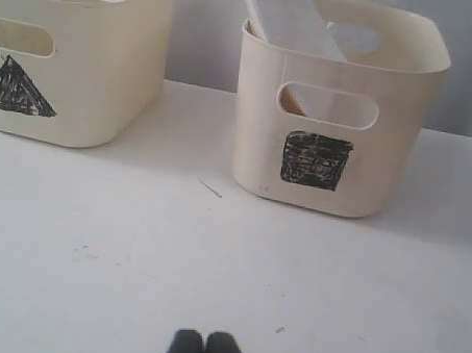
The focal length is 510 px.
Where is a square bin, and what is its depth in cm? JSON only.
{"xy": [393, 136], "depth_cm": 40.5}
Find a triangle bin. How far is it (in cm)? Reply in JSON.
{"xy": [102, 73], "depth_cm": 49.2}
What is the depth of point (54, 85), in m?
0.485
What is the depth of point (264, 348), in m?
0.334
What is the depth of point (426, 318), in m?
0.380
